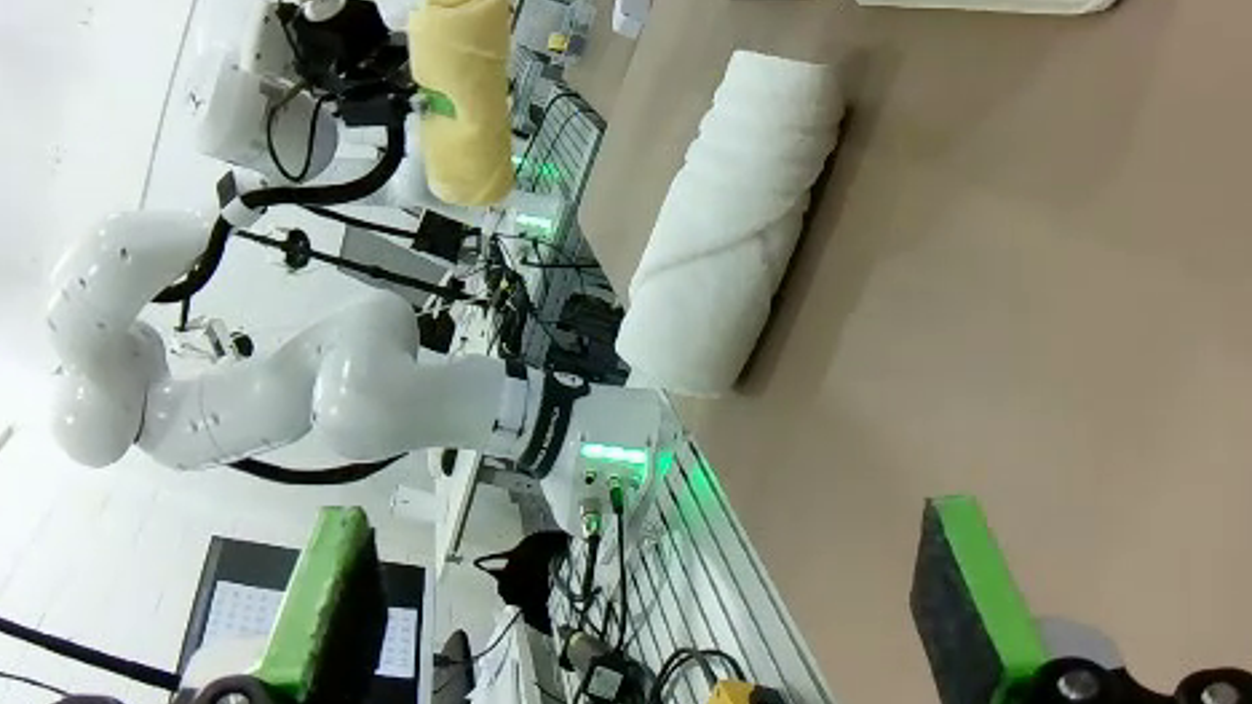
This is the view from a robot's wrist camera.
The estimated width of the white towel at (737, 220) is 8.5 cm.
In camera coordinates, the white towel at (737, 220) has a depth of 56.2 cm.
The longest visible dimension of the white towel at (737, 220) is 21.4 cm.
